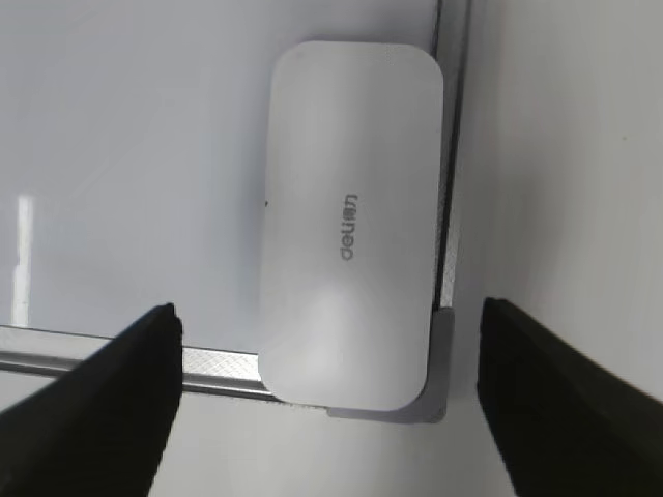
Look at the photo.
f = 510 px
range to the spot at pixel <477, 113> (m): 0.208
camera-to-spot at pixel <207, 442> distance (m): 0.224
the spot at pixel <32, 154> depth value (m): 0.213
